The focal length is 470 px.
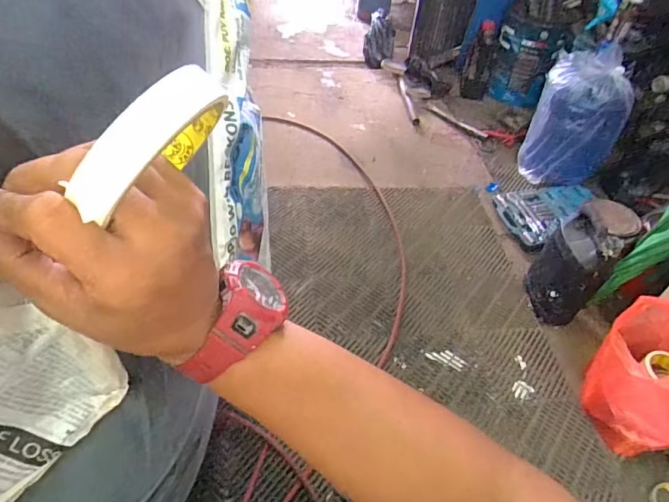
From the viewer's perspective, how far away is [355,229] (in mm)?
1469

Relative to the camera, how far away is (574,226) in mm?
1199

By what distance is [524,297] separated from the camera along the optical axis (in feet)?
4.355

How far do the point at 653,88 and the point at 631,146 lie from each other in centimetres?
41.5

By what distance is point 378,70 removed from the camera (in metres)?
2.245

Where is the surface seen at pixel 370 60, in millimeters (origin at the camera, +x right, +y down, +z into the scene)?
(172, -912, 2264)

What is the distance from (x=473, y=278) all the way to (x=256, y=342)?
45.88 inches

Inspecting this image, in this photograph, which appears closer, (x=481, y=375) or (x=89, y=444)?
(x=89, y=444)

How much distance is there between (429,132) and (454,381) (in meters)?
1.114

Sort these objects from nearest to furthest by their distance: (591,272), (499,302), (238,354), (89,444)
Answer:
(238,354), (89,444), (591,272), (499,302)

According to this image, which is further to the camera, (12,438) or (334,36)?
(334,36)

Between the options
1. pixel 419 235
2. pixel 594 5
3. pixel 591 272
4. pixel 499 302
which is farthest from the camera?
pixel 594 5

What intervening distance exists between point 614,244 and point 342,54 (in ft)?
5.681

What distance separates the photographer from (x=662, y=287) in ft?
3.690

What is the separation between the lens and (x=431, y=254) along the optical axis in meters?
1.428

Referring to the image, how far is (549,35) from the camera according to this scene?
1885mm

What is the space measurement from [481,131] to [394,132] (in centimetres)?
35.4

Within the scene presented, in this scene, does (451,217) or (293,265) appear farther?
(451,217)

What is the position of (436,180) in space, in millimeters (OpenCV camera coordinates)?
(381, -262, 1759)

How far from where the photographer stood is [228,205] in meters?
0.561

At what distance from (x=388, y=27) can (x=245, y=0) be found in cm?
198.7

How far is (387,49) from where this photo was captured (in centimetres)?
233.5

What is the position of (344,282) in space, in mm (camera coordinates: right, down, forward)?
(28, 88, 1314)
